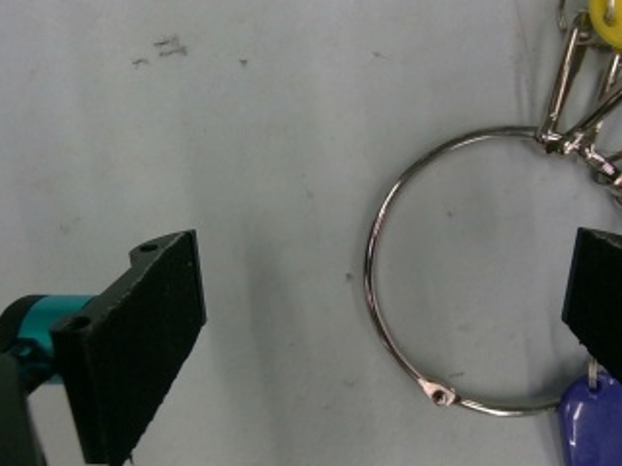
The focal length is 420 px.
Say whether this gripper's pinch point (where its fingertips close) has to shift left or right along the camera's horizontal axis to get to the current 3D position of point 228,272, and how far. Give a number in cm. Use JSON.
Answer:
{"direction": "left", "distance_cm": 4.0}

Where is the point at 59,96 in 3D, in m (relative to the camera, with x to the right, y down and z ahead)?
(-0.071, -0.039, 0.123)

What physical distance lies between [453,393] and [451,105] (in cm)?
8.5

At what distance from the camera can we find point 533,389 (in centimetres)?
12.6

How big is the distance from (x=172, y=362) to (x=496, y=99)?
0.109 m

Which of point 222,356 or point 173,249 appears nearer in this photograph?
point 173,249

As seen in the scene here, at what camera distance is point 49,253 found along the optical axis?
12.7 centimetres

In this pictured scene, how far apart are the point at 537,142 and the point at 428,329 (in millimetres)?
64

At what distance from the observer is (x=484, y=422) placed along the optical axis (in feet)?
0.418

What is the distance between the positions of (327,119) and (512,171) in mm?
57

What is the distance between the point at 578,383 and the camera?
119 millimetres

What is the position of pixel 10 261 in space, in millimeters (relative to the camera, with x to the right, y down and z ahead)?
(-87, 8, 127)

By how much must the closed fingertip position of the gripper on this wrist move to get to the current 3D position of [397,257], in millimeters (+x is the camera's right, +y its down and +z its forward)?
(10, 1, 13)

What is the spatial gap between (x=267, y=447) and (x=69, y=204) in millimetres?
93

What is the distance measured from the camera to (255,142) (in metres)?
0.123

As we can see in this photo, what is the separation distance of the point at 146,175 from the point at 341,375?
8.2 cm

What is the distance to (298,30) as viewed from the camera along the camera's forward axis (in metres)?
0.120

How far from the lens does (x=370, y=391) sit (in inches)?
5.02

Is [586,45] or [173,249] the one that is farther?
[586,45]

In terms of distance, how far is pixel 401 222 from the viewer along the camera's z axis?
4.86 inches

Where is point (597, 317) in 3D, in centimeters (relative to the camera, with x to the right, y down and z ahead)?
(5.7, 1.7, 8.1)

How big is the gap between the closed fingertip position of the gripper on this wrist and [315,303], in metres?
0.025

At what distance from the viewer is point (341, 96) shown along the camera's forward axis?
0.397 ft

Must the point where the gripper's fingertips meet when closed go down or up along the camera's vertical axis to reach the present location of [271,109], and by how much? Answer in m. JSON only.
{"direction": "up", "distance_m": 0.042}
